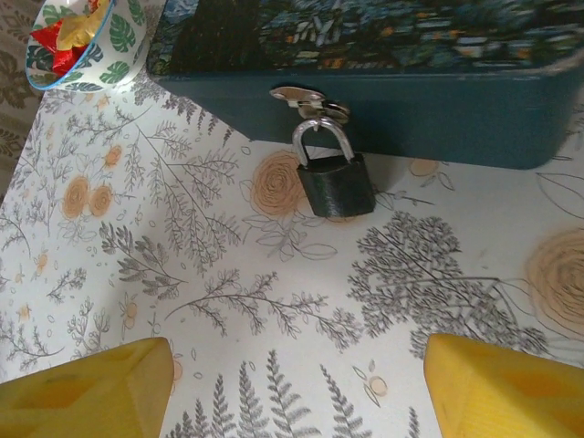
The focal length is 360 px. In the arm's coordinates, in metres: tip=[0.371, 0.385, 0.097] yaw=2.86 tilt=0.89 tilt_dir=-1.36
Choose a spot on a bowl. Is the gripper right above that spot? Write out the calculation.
Bowl: pixel (114, 57)
Where the gripper would land: (387, 345)
Offset right in the picture: about -0.173 m
Offset up in the picture: about 0.207 m
Picture right, in the arm's axes = (cos(yaw), sin(yaw)) = (cos(2.86), sin(2.86)) = (-0.961, 0.278)
Picture up, in the arm's axes = (-sin(yaw), cos(yaw)) = (-0.278, -0.961)
Move = offset right * picture right + offset up * picture up = -0.173 * (-0.961, 0.278) + 0.207 * (-0.278, -0.961) = (0.109, -0.247) m
New position = tip + move = (0.371, 0.385) + (0.109, -0.247) = (0.480, 0.138) m
Distance to move = sqrt(0.109^2 + (-0.247)^2) = 0.270 m
Lined up (within 0.02 m)? 0.270 >= 0.02, so no
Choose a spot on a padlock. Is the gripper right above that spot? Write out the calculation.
Padlock: pixel (335, 182)
Where the gripper would land: (387, 345)
Offset right in the picture: about -0.008 m
Offset up in the picture: about 0.070 m
Picture right, in the arm's axes = (cos(yaw), sin(yaw)) = (cos(2.86), sin(2.86)) = (-0.961, 0.278)
Picture up, in the arm's axes = (-sin(yaw), cos(yaw)) = (-0.278, -0.961)
Move = offset right * picture right + offset up * picture up = -0.008 * (-0.961, 0.278) + 0.070 * (-0.278, -0.961) = (-0.012, -0.069) m
New position = tip + move = (0.371, 0.385) + (-0.012, -0.069) = (0.359, 0.316) m
Distance to move = sqrt((-0.012)^2 + (-0.069)^2) = 0.070 m
Lined up (within 0.02 m)? 0.070 >= 0.02, so no
